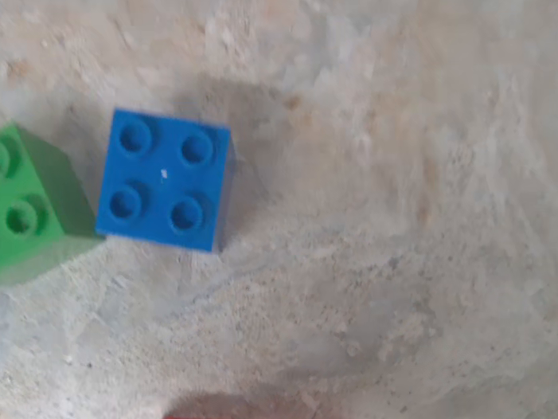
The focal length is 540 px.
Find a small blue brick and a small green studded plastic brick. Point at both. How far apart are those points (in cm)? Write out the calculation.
Small blue brick: pixel (165, 187), depth ≈ 14.3 cm
Small green studded plastic brick: pixel (6, 204), depth ≈ 14.5 cm
Gap in the image plane ≈ 4.3 cm
Depth gap = 14.5 - 14.3 = 0.2 cm
Straight-line distance = √(gap in the image plane² + depth gap²) = √(4.3² + 0.2²) = 4.3 cm
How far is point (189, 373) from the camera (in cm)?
18.0
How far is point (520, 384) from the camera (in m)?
0.178
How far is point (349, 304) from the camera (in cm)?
17.9
